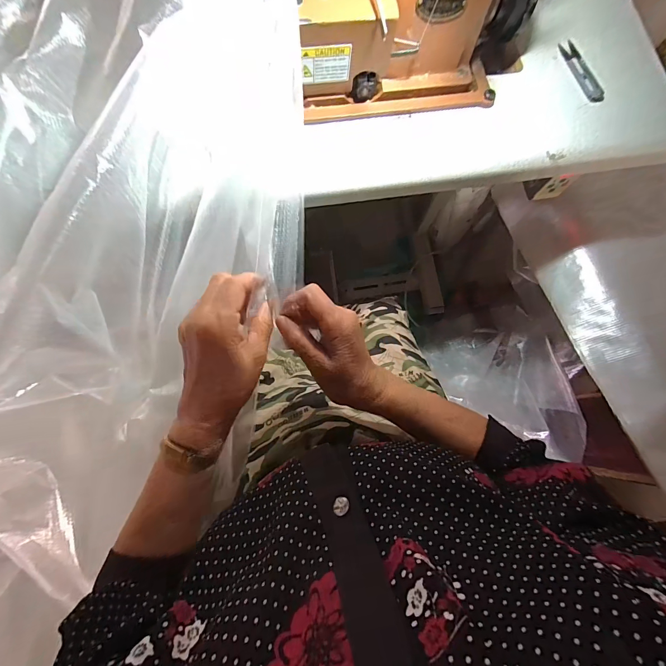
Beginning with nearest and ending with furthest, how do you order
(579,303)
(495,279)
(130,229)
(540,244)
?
(130,229) < (579,303) < (540,244) < (495,279)

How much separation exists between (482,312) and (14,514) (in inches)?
43.95

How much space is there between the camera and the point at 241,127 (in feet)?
1.237

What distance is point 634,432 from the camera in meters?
0.521

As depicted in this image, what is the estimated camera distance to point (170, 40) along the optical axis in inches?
11.55

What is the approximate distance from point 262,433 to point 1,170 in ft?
1.330

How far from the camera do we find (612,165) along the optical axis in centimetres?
50.0

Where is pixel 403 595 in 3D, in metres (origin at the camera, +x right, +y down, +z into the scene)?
(0.039, 0.145, 0.177)

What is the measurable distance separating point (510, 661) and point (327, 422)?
0.841 ft

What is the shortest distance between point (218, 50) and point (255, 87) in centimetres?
4.7

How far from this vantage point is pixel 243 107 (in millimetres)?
364

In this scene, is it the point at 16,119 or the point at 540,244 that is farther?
the point at 540,244

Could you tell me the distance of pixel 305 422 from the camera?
1.299 feet

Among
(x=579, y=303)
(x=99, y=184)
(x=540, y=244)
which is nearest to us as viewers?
(x=99, y=184)

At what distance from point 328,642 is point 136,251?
0.366 m

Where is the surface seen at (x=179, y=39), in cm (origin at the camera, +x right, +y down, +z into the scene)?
(-14.3, -27.2, 29.8)

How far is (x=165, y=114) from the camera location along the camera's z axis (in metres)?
0.327

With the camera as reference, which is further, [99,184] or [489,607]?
[99,184]

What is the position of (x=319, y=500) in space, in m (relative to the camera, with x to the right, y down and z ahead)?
(-0.010, 0.123, 0.237)

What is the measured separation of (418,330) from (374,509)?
0.835 m

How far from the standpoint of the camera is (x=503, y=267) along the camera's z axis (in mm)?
1057

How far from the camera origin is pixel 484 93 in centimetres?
42.1

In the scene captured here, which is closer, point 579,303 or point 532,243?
point 579,303
